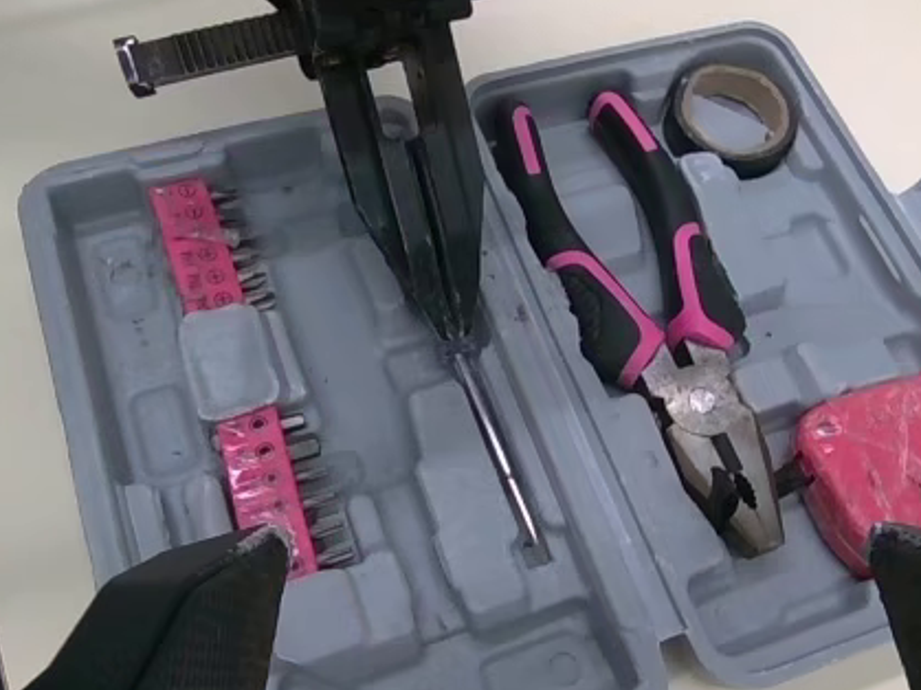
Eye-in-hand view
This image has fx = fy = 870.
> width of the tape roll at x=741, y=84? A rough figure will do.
4 centimetres
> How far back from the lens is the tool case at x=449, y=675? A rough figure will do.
21 centimetres
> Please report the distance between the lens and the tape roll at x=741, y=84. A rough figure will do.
29 centimetres
